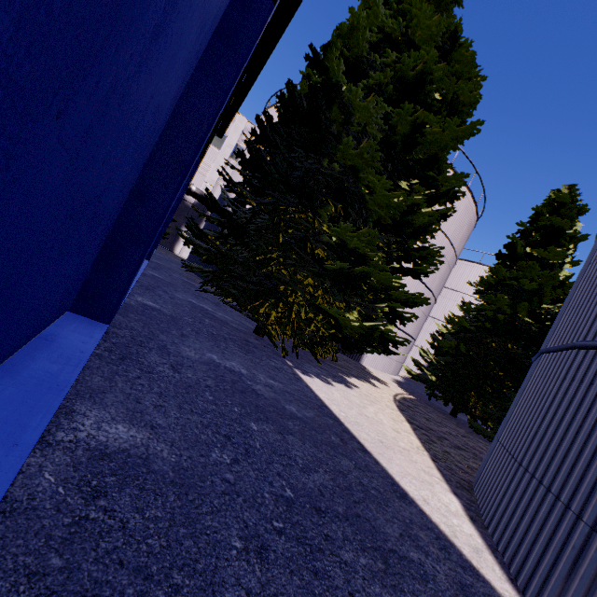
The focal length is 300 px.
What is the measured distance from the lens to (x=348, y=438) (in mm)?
4672

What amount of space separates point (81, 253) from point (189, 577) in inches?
115

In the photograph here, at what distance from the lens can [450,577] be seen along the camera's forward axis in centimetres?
265

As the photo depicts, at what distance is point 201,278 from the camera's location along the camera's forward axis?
58.6ft

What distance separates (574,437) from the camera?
3340 mm

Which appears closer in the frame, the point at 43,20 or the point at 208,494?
the point at 43,20

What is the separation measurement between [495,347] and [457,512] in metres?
11.0

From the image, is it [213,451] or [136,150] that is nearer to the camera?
[213,451]

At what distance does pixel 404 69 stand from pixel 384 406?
877 cm

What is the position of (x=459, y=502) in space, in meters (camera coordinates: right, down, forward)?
(2.39, 3.03, 4.44)

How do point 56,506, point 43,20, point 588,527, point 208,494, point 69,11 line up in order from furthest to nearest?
point 588,527, point 208,494, point 56,506, point 69,11, point 43,20

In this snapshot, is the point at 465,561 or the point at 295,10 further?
the point at 295,10

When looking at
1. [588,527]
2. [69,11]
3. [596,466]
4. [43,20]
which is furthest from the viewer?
[596,466]

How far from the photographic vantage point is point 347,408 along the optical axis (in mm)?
6371

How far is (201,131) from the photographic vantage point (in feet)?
13.5

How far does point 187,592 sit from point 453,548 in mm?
2977

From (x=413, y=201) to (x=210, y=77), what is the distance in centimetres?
656

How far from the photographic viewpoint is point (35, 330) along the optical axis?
2.83 meters

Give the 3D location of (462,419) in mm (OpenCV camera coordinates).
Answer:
(8304, 6127, 15141)

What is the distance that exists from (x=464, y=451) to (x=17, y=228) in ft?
32.0

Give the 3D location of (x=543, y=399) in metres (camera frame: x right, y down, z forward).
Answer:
(3.54, 1.46, 4.32)

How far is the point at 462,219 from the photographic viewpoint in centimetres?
1839

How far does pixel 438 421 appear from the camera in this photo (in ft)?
35.5
